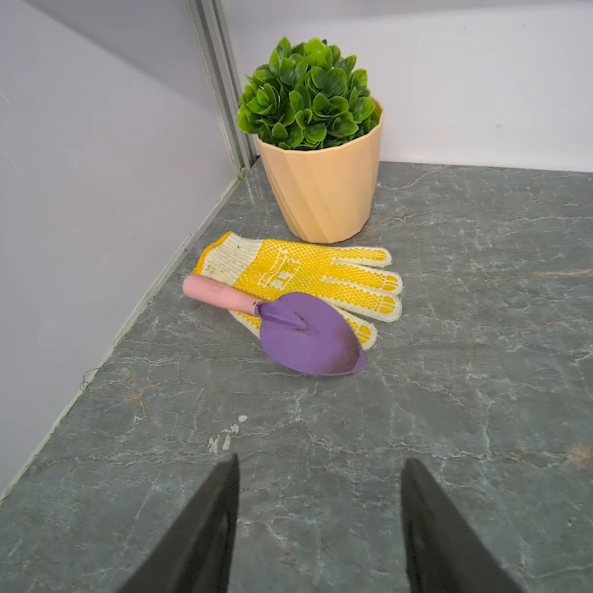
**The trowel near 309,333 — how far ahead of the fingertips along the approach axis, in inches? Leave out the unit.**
7.6

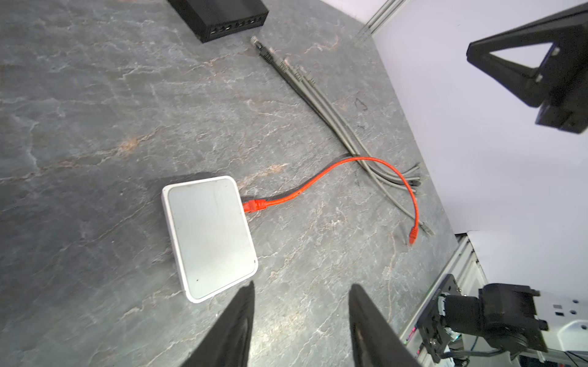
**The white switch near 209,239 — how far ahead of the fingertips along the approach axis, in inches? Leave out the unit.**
3.8

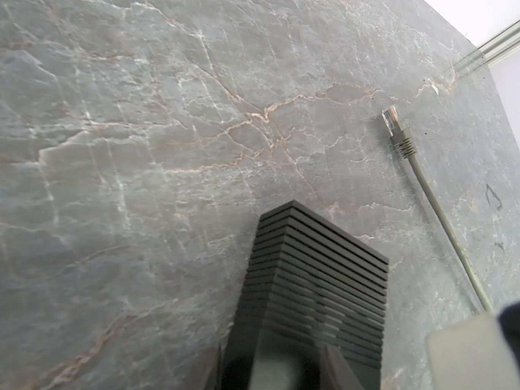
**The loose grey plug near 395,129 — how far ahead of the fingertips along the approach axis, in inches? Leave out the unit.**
6.4

